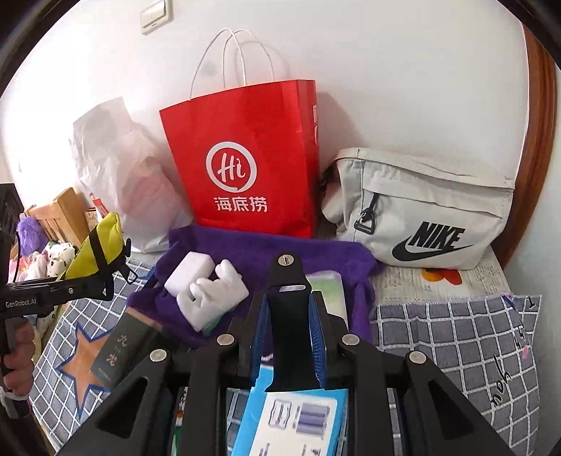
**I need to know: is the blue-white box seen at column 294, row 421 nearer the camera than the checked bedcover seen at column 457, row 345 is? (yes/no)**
yes

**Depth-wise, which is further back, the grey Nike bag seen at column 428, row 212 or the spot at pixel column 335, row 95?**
the spot at pixel column 335, row 95

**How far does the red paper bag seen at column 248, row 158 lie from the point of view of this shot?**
12.1 inches

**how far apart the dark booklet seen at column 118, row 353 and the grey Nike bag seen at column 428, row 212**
18.0 inches

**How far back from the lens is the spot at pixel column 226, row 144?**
11.8 inches

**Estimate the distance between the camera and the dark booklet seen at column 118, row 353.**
7.4 inches

